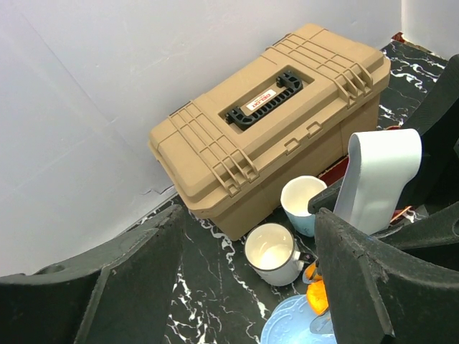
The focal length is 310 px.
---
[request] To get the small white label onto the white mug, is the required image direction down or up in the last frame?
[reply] Down
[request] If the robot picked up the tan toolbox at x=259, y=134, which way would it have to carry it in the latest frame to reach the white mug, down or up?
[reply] Down
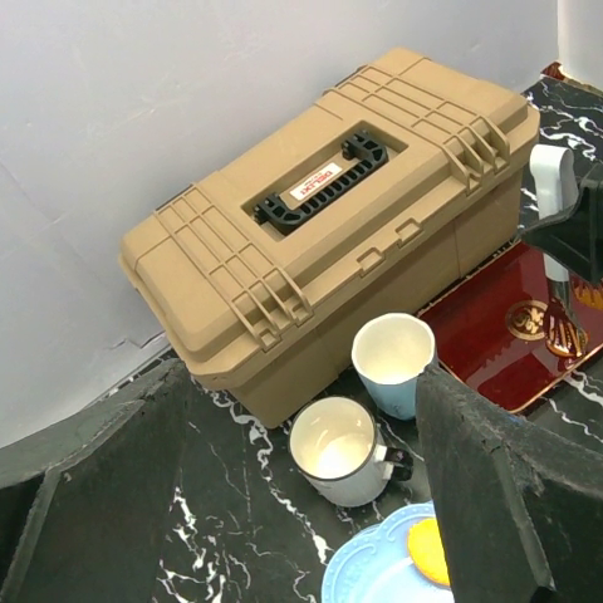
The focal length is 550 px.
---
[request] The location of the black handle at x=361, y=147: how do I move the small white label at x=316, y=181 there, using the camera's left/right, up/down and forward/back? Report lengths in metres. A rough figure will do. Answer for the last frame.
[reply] Right 0.05 m / up 0.03 m / back 0.01 m
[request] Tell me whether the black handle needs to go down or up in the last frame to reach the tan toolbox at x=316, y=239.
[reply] Down
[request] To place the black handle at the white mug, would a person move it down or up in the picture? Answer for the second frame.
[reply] Down
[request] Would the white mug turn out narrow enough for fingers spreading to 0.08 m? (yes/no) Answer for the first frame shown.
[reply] No
